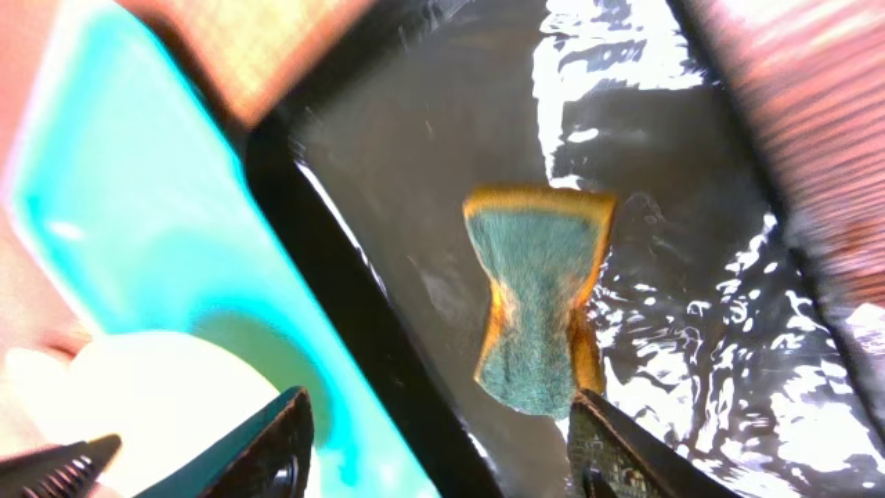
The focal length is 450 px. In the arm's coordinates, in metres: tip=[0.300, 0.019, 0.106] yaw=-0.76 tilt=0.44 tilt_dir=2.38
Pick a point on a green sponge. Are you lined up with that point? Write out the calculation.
Green sponge: pixel (535, 227)
Spot straight below the gripper: (540, 253)
Offset right in the image ≈ -0.003 m
Offset up in the image ≈ 0.010 m
Image right, in the arm's axes = (cos(yaw), sin(yaw)) = (cos(-0.76), sin(-0.76)) = (0.725, -0.689)
Image up, in the arm's axes = (-sin(yaw), cos(yaw)) = (0.689, 0.725)
Move = offset right × image right + offset up × image up = -0.003 × (0.725, -0.689) + 0.010 × (0.689, 0.725) = (0.005, 0.009) m
New position = tip + move = (0.300, 0.019) + (0.005, 0.009) = (0.305, 0.028) m
Length of the move = √(0.005² + 0.009²) = 0.010 m
Lined up (within 0.02 m)? 0.010 < 0.02, so yes
